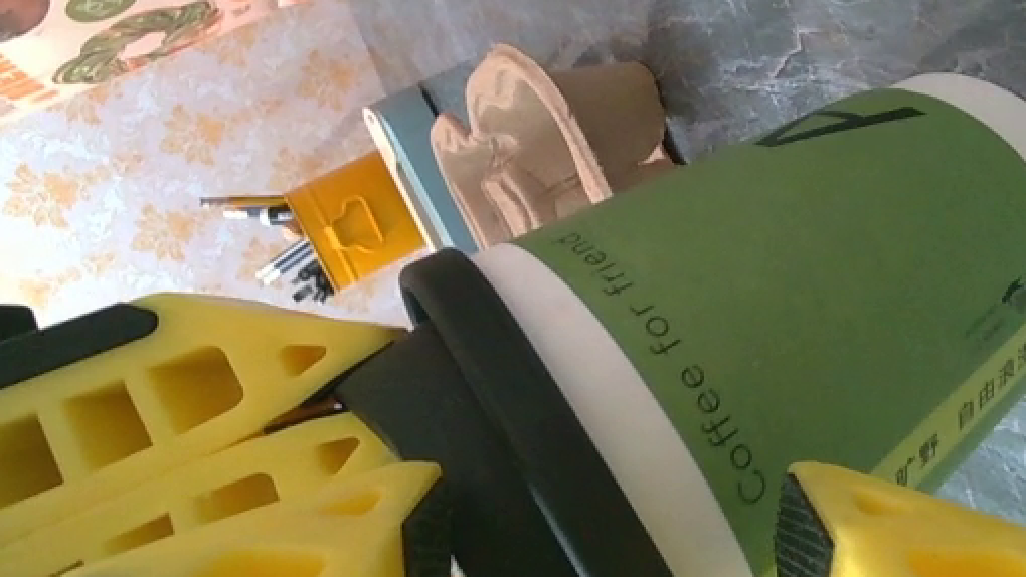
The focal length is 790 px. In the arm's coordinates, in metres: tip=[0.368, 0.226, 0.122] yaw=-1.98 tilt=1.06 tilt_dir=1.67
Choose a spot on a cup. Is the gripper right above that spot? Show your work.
Cup: pixel (829, 272)
Going straight down, the gripper lands at: (723, 430)
Error right in the image ≈ -0.011 m, ignoring height (the point only appears right of the landing spot because of the viewpoint)
Error up in the image ≈ -0.002 m
Image right, in the arm's axes = (cos(yaw), sin(yaw)) = (cos(-1.98), sin(-1.98)) = (-0.398, -0.917)
Image up, in the arm's axes = (-sin(yaw), cos(yaw)) = (0.917, -0.398)
Move = error right × image right + error up × image up = -0.011 × (-0.398, -0.917) + (-0.002) × (0.917, -0.398) = (0.003, 0.011) m
Goal = tip + move = (0.368, 0.226) + (0.003, 0.011) = (0.371, 0.237) m
Distance to move = √(0.003² + 0.011²) = 0.011 m
Lined up (within 0.02 m)? 0.011 < 0.02, so yes
